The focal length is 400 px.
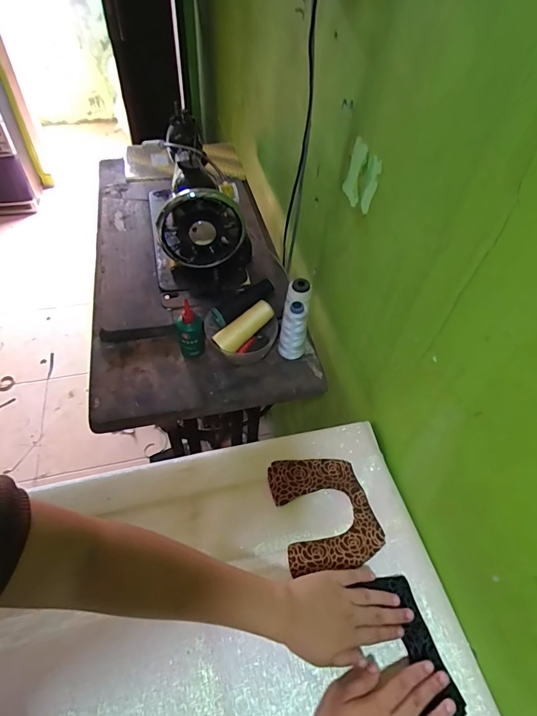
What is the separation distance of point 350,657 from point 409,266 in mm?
429

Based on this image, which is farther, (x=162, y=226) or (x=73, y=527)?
(x=162, y=226)

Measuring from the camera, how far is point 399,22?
42.0cm

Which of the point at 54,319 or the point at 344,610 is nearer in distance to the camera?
the point at 344,610

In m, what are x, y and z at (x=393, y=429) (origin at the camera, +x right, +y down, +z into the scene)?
(0.182, 0.105, 0.576)

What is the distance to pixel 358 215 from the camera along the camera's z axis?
574 mm

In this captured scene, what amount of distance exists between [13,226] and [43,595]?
7.194ft

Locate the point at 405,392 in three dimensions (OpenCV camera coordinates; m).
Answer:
(0.181, 0.046, 0.522)

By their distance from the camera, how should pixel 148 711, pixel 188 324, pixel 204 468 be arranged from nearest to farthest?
pixel 148 711
pixel 204 468
pixel 188 324

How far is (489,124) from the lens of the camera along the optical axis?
0.326 m

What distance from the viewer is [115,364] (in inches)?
26.23

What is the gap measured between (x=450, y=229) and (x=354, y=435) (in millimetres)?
330

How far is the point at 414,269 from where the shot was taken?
0.455m

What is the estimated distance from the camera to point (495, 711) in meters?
0.417

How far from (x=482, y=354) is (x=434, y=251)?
4.71 inches

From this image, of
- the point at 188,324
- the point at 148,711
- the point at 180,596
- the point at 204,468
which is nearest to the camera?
the point at 180,596

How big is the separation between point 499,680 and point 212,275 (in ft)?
2.208

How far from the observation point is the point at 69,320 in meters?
1.644

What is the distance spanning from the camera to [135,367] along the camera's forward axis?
671mm

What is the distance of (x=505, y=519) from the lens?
1.226 ft

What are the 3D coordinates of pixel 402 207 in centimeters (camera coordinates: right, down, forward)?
(15.7, -17.7, 46.5)

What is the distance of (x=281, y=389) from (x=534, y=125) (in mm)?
475

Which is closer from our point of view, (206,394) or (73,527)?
(73,527)
